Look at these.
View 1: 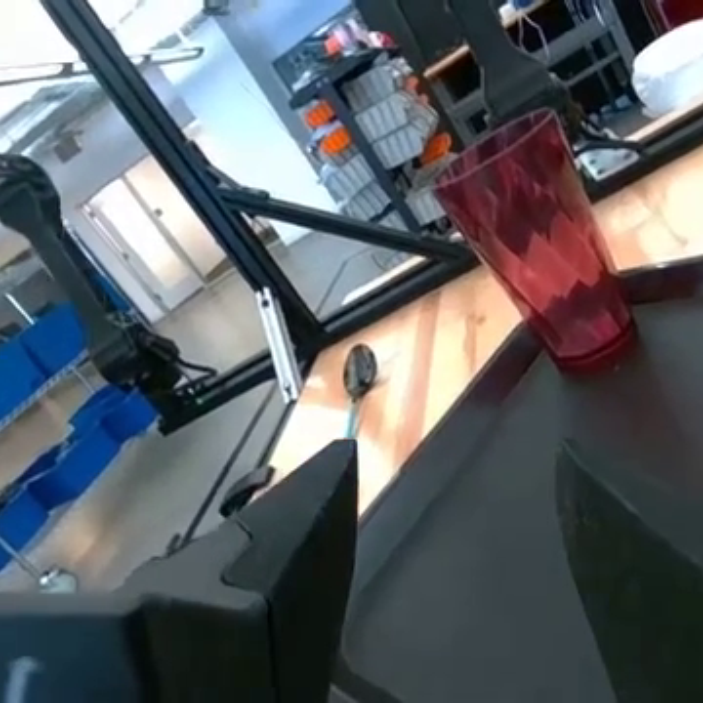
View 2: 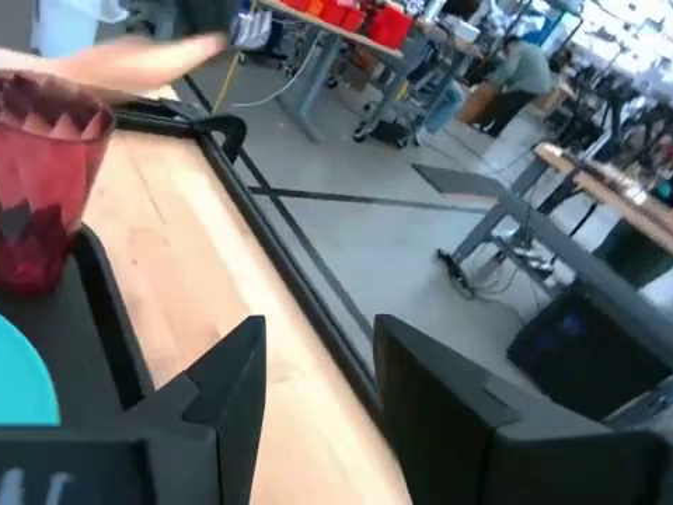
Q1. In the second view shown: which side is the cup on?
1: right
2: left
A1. 2: left

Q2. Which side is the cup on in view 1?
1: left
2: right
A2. 2: right

